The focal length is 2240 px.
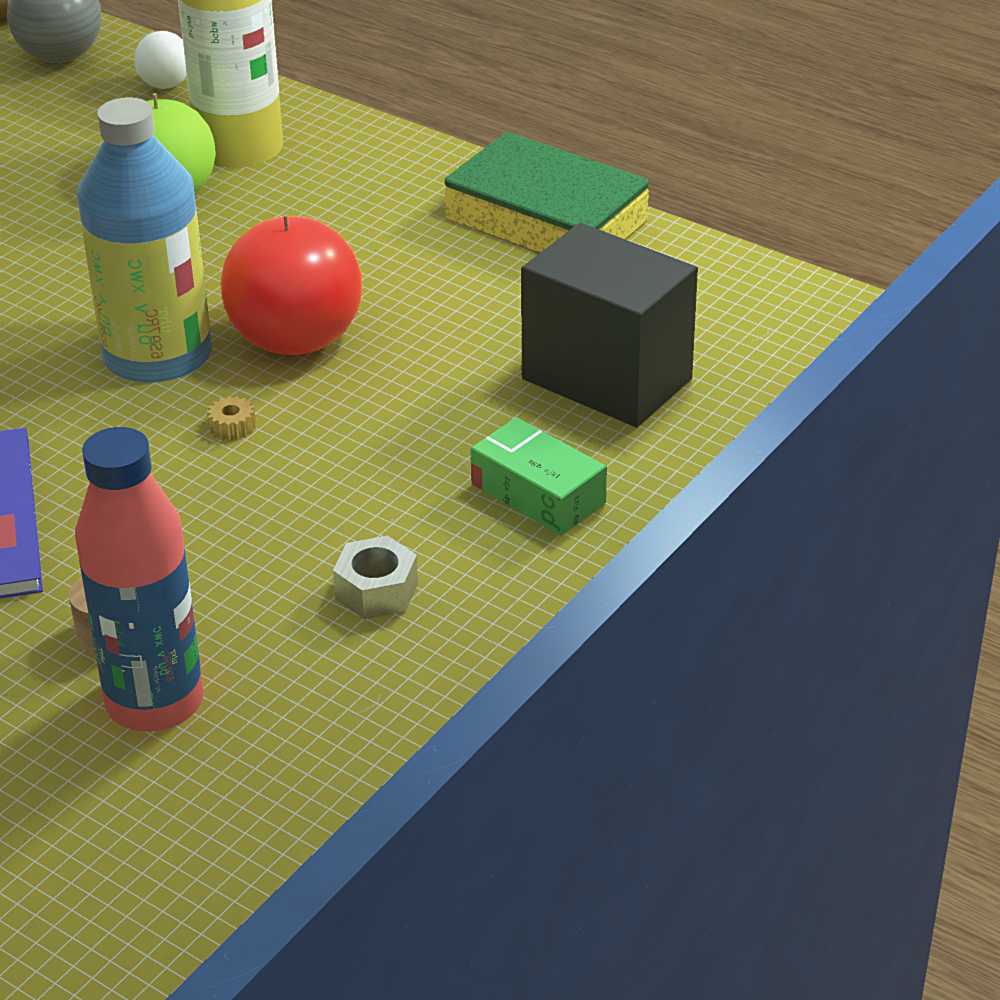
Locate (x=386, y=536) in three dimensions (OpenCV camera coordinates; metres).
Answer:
(-0.060, 0.019, 1.178)

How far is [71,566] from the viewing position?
47.00 inches

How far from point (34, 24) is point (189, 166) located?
225 millimetres

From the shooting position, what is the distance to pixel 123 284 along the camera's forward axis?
1.278 metres

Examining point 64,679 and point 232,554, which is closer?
point 64,679

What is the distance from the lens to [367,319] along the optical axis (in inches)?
53.84

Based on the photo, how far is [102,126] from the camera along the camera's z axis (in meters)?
1.238

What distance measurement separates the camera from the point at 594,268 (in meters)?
1.264

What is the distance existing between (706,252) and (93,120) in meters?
0.449

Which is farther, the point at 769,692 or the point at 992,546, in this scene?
the point at 992,546

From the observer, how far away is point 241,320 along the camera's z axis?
1306 millimetres

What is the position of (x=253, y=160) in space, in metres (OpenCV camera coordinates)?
(-0.166, -0.228, 1.507)

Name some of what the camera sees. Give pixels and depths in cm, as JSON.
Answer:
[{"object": "ball", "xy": [161, 60], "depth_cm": 156.4}]

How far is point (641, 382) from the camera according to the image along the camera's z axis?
4.140 ft

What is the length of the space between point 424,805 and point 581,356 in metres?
0.438

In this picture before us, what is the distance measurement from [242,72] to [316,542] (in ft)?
1.321

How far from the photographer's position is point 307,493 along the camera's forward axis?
4.064 ft

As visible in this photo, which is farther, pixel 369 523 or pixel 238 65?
pixel 238 65
